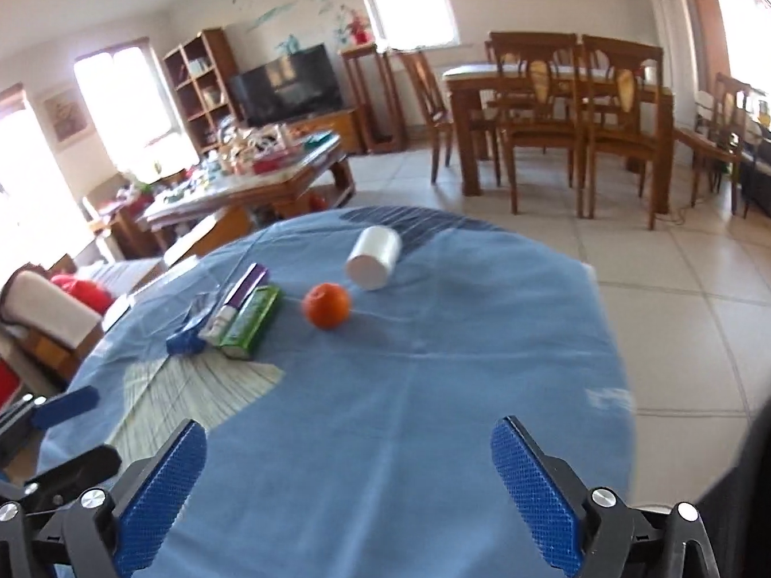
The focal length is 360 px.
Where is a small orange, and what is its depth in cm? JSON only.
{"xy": [328, 303], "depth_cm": 27.9}
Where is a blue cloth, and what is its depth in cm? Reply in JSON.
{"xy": [350, 538], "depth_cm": 16.1}
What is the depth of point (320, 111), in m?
3.123
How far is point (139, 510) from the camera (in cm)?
6.4
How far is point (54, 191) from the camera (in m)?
2.444
